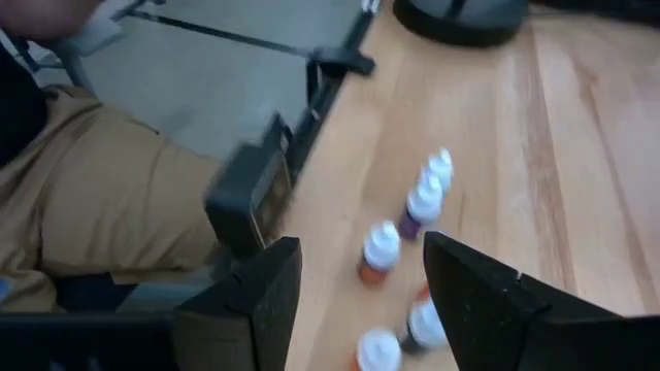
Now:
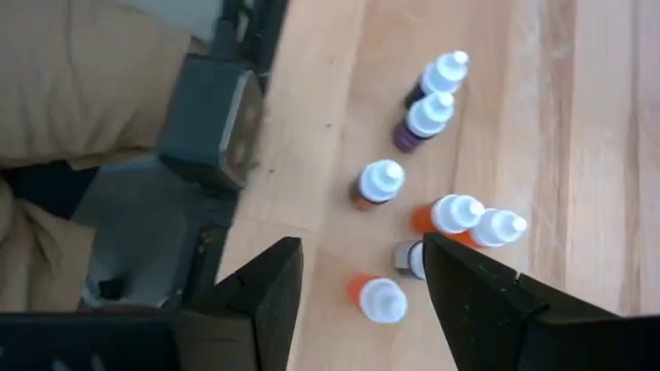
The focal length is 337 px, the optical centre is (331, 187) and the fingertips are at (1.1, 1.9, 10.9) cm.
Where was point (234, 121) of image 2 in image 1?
[266, 183]
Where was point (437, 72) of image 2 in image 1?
[429, 167]
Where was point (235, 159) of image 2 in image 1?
[262, 221]
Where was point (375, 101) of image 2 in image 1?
[385, 201]
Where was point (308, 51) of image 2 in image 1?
[332, 162]
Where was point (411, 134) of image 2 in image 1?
[412, 220]
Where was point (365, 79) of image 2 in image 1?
[377, 184]
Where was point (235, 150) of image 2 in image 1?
[263, 212]
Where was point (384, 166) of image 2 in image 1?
[384, 224]
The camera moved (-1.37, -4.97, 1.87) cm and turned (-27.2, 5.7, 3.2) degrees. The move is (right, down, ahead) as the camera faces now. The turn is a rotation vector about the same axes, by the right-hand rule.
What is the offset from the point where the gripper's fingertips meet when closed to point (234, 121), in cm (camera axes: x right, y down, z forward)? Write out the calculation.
Match in image 1: (266, 183)
Lens distortion: small
Without the rotation = (266, 183) rotated by (27.2, -5.7, -3.2) degrees = (214, 12)
Disparity in y = 12 − 121 = -109 px
Pixels from centre = 12 − 187 = -175 px
Depth = (focal length × move down − pixels from centre × move ahead) ÷ disparity = (337 × (-4.97) − (-175) × 1.87) ÷ (-109) = (-1674.89 − (-327.25)) ÷ (-109) = -1347.64 ÷ (-109) = 12.4 cm
Right of the camera = (x − centre x) × depth ÷ focal length = (234 − 331) × 12.4 ÷ 337 = -3.6 cm
Down from the camera = (y − centre y) × depth ÷ focal length = (121 − 187) × 12.4 ÷ 337 = -2.4 cm
From the fingertips = (right, down, depth) − fingertips = (-3.6, -2.4, 12.4) − (1.1, 1.9, 10.9) = (-4.7, -4.3, 1.5) cm
Between the fingers? no
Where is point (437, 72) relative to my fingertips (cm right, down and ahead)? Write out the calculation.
Match in image 1: (429, 167)
Lens distortion: small
Without the rotation = (429, 167) rotated by (27.2, -5.7, -3.2) degrees = (399, -15)
Disparity in y = -15 − 72 = -87 px
Pixels from centre = -15 − 187 = -202 px
Depth = (focal length × move down − pixels from centre × move ahead) ÷ disparity = (337 × (-4.97) − (-202) × 1.87) ÷ (-87) = (-1674.89 − (-377.74)) ÷ (-87) = -1297.15 ÷ (-87) = 14.9 cm
Right of the camera = (x − centre x) × depth ÷ focal length = (437 − 331) × 14.9 ÷ 337 = 4.7 cm
Down from the camera = (y − centre y) × depth ÷ focal length = (72 − 187) × 14.9 ÷ 337 = -5.1 cm
From the fingertips = (right, down, depth) − fingertips = (4.7, -5.1, 14.9) − (1.1, 1.9, 10.9) = (3.6, -7.0, 4.0) cm
Between the fingers? no
